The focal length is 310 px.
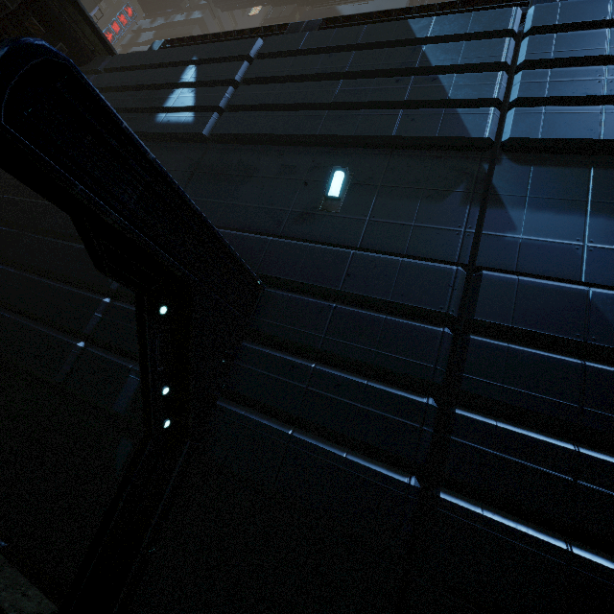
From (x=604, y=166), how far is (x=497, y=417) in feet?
13.4

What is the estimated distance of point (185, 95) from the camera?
805 centimetres

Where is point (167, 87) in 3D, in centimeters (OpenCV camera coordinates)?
(-393, -616, 863)

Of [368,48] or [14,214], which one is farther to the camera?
[14,214]

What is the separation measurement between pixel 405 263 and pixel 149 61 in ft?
34.4

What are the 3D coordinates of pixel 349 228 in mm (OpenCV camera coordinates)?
(736, -1347, 5289)

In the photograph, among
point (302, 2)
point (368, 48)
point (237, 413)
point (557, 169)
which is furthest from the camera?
point (302, 2)

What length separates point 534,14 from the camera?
19.1 feet

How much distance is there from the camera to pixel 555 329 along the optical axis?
3674 mm

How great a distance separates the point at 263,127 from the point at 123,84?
596cm

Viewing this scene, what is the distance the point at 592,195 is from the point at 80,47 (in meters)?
14.7

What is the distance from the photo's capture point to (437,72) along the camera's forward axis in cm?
602

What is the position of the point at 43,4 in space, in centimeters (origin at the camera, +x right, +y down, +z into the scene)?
(-783, -900, 912)

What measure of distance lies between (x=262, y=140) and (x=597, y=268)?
626 cm

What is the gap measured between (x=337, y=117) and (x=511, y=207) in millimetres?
3716

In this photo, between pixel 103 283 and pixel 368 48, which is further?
pixel 368 48

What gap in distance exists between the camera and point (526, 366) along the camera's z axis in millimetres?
3604

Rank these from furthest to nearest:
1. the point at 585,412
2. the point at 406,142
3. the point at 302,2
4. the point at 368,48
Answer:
the point at 302,2 → the point at 368,48 → the point at 406,142 → the point at 585,412

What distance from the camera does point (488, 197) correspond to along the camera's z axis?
4.89 m

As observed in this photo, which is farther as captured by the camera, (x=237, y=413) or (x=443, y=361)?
(x=237, y=413)

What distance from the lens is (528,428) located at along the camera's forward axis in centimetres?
344

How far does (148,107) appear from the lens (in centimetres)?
834

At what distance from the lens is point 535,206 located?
456cm
